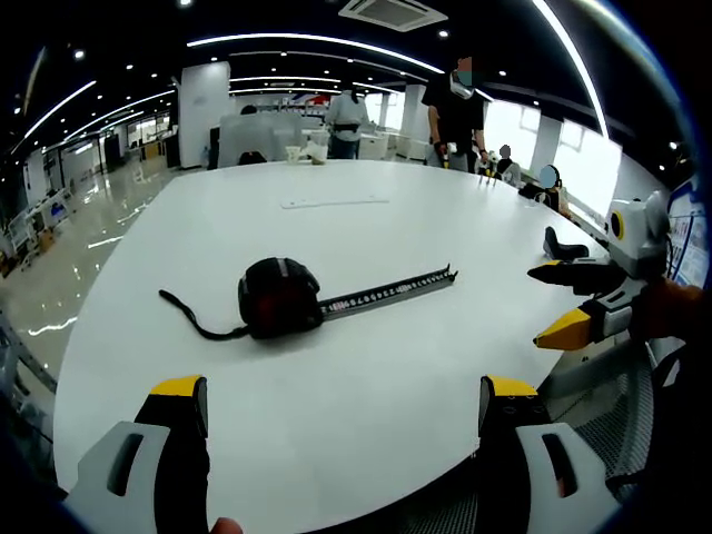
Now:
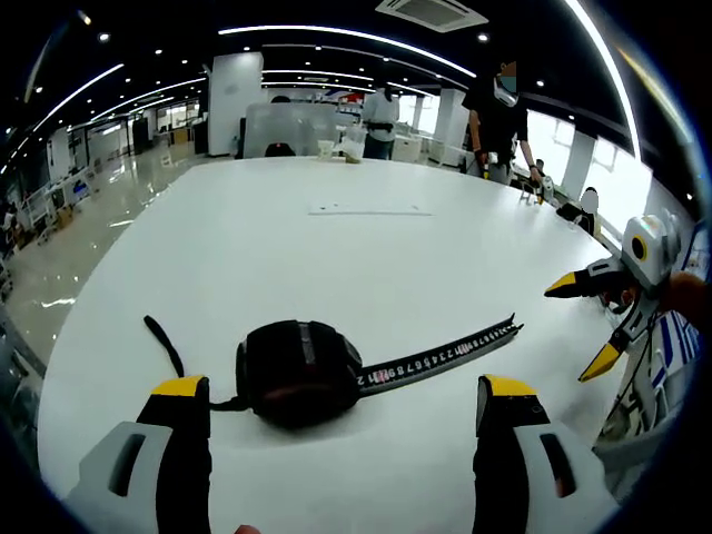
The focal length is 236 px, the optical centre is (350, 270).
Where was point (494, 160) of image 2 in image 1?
[453, 150]
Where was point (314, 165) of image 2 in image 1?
[284, 169]
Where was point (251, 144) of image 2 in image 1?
[226, 153]
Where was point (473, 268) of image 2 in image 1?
[418, 238]
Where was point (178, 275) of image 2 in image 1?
[182, 260]
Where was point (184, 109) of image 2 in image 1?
[153, 123]
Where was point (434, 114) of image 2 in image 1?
[400, 110]
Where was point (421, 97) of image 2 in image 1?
[386, 94]
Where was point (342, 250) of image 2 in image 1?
[309, 232]
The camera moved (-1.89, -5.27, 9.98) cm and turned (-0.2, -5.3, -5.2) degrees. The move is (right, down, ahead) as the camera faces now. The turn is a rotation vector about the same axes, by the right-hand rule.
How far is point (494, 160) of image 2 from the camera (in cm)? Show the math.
Match in image 1: (453, 150)
Lens distortion: too large to triangulate
Depth ≈ 123.3 cm
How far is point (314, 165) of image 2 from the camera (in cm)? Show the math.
Match in image 1: (284, 169)
Lens distortion: too large to triangulate
Depth ≈ 82.2 cm
